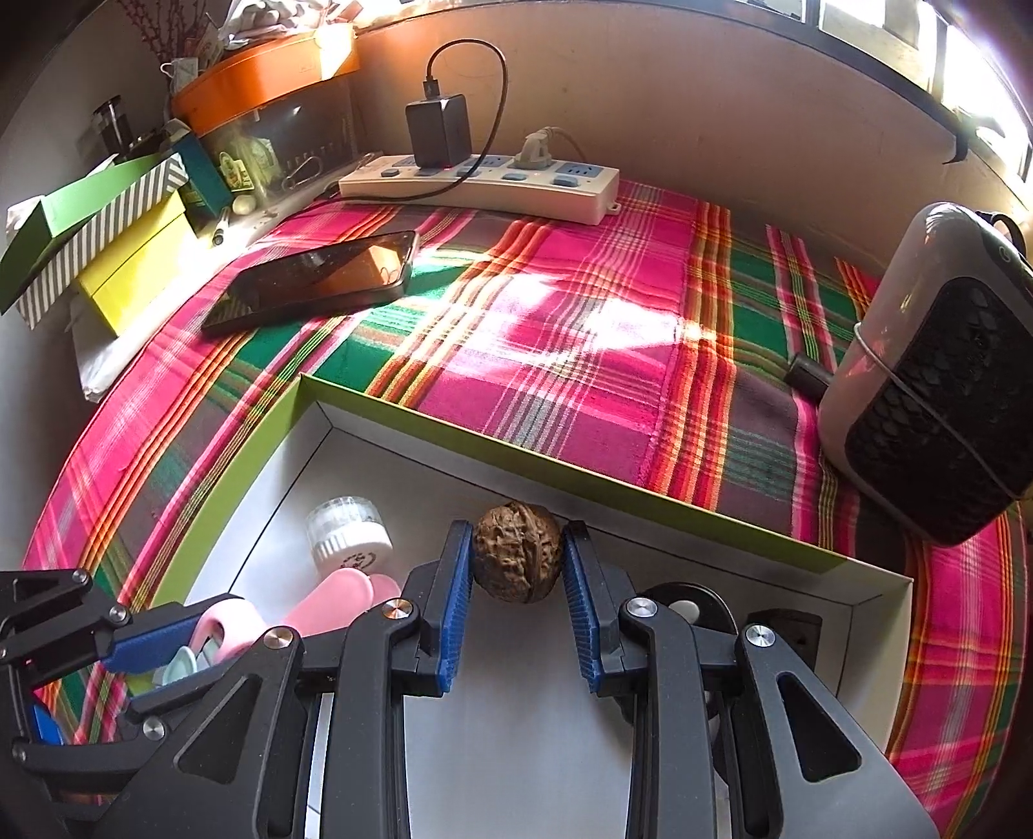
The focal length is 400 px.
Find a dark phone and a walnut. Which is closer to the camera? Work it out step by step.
Dark phone: pixel (342, 278), depth ≈ 21.5 cm
Walnut: pixel (518, 557), depth ≈ 10.3 cm
Compare the depths: 10.3 < 21.5
Closer: walnut
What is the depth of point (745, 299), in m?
0.208
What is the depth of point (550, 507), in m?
0.133
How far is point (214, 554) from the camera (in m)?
0.112
